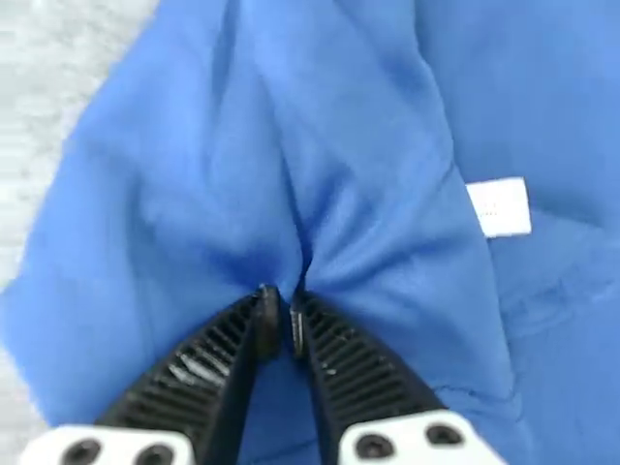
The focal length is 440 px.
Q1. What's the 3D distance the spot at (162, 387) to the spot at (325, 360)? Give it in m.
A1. The distance is about 0.034 m.

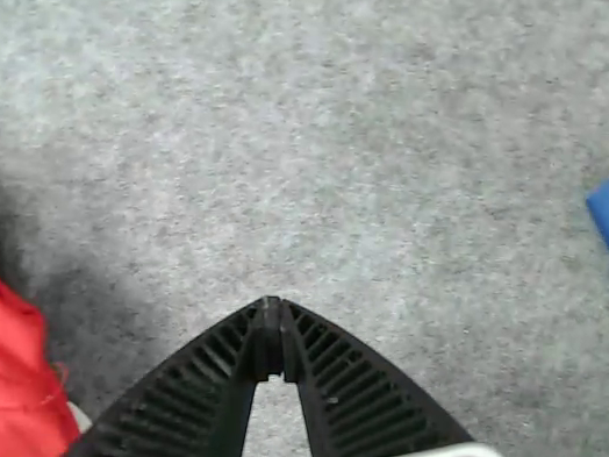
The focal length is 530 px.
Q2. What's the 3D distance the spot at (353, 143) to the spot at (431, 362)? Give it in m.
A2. The distance is about 0.089 m.

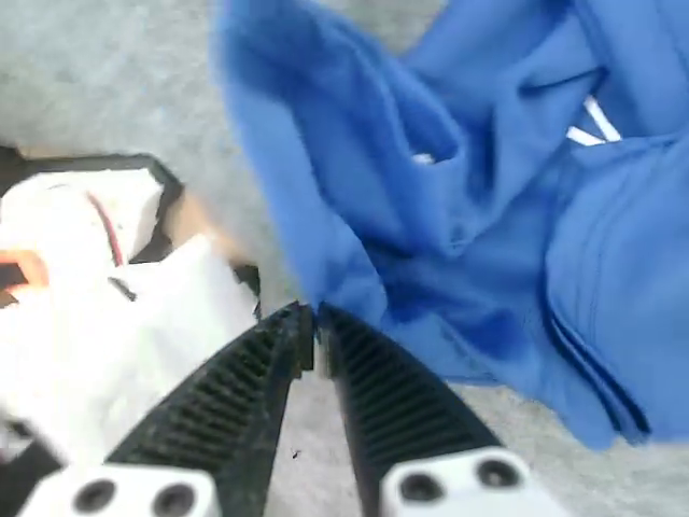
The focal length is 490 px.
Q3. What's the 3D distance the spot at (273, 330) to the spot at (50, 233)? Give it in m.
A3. The distance is about 0.105 m.

